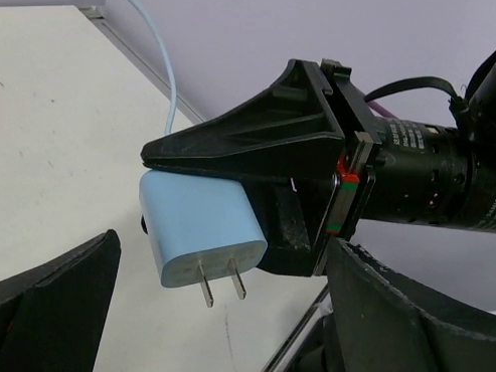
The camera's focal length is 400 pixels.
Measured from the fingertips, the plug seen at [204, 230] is 0.9cm away.
